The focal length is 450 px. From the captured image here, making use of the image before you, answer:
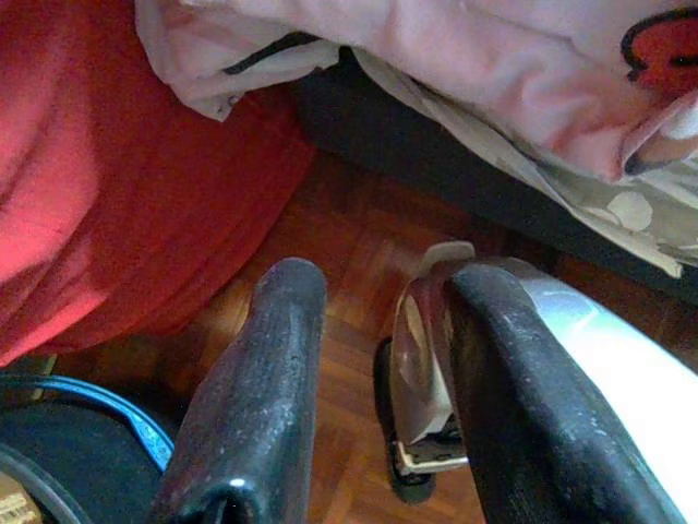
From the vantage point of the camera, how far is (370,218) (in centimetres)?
58.5

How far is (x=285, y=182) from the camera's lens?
0.528 meters

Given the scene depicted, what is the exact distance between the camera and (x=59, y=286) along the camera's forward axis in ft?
0.966

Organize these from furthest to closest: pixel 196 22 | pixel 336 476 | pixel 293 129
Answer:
1. pixel 336 476
2. pixel 293 129
3. pixel 196 22

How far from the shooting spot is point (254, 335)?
0.068 m

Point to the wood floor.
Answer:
(349, 251)

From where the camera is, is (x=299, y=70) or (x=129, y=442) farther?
(x=129, y=442)

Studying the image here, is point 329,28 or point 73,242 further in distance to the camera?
point 73,242

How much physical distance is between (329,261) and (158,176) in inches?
11.13

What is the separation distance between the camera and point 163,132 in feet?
1.079

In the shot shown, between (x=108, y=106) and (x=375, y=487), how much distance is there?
1.739ft

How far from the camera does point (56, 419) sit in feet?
1.226

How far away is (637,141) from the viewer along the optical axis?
0.170 meters

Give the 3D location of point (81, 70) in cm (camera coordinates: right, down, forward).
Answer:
(-16.2, -10.8, 26.2)

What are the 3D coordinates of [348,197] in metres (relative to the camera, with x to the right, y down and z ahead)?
(-0.008, -0.075, 0.585)

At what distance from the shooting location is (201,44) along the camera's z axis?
10.26 inches

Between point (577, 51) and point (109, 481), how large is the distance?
1.404ft

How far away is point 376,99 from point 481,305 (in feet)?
0.966
